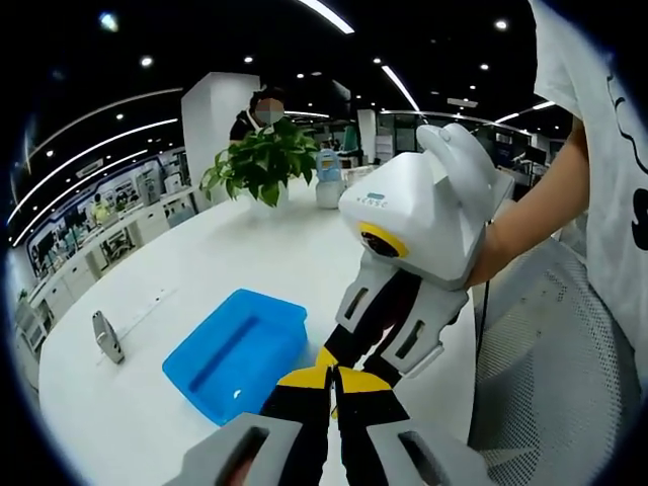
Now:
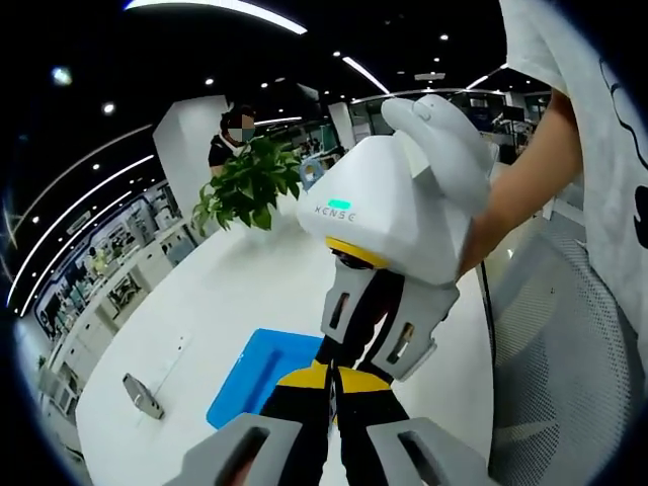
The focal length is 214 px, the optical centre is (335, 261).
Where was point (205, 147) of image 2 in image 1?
[229, 121]
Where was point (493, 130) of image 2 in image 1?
[512, 167]
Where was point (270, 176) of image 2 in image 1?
[288, 156]
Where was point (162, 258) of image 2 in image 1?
[162, 221]
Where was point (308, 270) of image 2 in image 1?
[303, 250]
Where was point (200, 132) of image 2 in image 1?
[228, 107]
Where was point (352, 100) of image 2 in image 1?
[382, 110]
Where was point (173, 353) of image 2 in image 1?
[150, 303]
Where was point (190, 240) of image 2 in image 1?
[193, 209]
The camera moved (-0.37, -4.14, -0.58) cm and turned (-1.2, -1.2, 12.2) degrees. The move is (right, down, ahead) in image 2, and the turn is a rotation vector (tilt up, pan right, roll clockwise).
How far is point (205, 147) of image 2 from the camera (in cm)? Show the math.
Same point in image 1: (229, 121)
Lens distortion: too large to triangulate
Depth ≈ 223.1 cm
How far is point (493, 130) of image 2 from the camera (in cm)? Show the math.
Same point in image 1: (512, 167)
Lens distortion: too large to triangulate
Depth ≈ 335.3 cm
